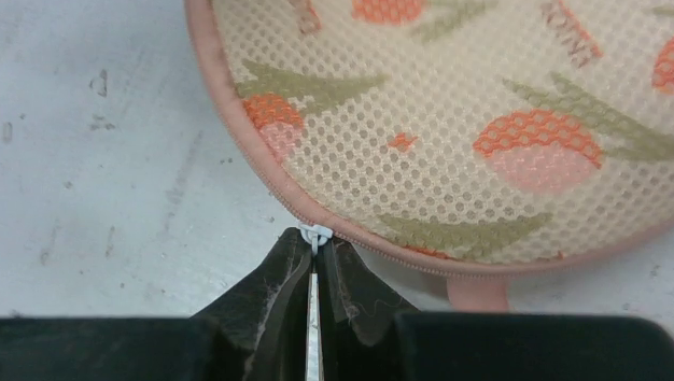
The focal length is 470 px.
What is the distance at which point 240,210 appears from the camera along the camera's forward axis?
0.198 meters

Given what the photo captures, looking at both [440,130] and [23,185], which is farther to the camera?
[23,185]

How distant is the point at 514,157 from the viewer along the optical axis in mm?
121

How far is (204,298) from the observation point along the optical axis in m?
0.196

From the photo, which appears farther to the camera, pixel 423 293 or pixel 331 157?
pixel 423 293

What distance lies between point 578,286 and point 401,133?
3.56 inches

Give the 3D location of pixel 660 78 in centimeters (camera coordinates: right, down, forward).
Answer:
(8.0, -2.8, 11.6)

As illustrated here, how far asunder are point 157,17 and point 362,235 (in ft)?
0.557

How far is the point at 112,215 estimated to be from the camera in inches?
8.38

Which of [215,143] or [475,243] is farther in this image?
[215,143]

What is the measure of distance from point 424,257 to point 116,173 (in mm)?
161

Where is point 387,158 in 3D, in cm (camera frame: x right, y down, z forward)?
(1.3, -0.8, 12.5)

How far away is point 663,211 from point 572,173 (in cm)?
2.4

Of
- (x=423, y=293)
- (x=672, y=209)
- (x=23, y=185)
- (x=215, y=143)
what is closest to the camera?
(x=672, y=209)

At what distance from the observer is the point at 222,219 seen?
0.199m

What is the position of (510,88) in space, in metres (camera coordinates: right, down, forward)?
(0.046, -0.027, 0.124)

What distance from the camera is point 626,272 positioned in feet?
0.527

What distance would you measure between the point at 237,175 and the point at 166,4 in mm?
97

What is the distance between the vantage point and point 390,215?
4.81 inches

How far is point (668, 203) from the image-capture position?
11.6cm

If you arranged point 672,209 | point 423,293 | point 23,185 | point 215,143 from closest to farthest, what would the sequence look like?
point 672,209 < point 423,293 < point 215,143 < point 23,185

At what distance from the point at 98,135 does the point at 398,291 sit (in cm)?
16.0

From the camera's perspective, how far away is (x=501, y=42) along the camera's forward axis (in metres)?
0.128
